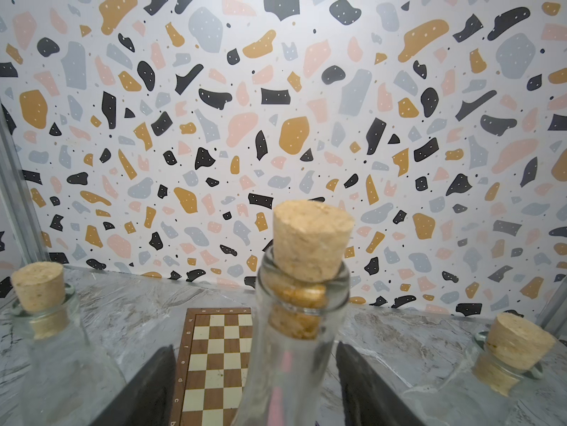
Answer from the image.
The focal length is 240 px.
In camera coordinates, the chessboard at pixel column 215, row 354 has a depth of 352 mm.
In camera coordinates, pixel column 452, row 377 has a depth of 162 mm.
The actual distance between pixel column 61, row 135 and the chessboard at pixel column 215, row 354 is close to 488 mm.
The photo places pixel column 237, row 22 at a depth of 396 mm.
